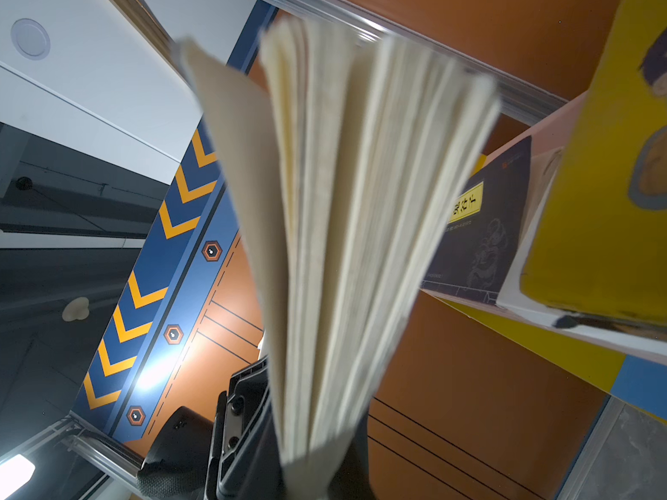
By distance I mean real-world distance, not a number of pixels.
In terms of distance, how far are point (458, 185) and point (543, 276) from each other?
0.091 meters

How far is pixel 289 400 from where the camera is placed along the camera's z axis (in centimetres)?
6.7

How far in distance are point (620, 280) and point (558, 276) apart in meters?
0.022

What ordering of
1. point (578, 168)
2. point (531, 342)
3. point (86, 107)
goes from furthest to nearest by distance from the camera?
point (86, 107) > point (531, 342) > point (578, 168)

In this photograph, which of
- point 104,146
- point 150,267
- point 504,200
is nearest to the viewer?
point 504,200

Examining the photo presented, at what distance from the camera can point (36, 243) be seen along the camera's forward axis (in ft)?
4.533

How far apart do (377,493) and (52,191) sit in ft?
10.704

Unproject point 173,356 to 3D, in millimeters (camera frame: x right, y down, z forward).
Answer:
(-362, 224, 616)

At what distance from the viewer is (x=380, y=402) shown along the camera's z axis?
61.2 centimetres

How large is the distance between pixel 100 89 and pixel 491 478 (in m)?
2.099

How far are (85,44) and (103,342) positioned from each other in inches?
55.37

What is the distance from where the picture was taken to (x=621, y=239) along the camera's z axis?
107 millimetres

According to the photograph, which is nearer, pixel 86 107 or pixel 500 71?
pixel 500 71

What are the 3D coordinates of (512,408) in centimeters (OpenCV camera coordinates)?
(34.6, 29.1, 60.8)

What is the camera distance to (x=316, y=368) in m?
0.068

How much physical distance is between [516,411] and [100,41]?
2059mm

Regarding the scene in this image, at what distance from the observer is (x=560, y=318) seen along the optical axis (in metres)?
0.138

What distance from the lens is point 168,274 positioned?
24.10 inches

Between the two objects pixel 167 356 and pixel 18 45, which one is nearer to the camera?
pixel 167 356

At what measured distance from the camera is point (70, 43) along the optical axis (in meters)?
1.163

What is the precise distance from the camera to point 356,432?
0.244 feet

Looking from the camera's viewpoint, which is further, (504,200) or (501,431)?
(501,431)

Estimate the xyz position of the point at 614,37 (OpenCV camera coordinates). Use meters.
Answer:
(0.129, -0.092, 0.145)
